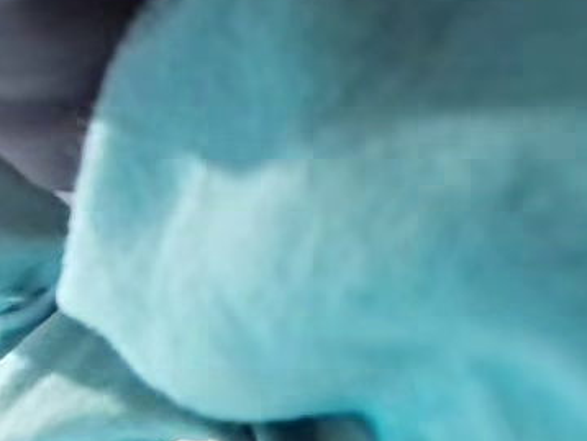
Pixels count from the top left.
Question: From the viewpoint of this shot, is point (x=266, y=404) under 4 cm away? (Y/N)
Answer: N

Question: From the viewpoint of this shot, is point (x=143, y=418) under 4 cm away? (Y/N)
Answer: N

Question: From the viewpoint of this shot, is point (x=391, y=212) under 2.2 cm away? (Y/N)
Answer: N

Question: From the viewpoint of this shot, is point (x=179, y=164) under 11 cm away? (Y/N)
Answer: Y

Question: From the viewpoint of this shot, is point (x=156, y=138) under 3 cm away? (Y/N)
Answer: N

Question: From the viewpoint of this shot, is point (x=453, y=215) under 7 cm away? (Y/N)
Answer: Y

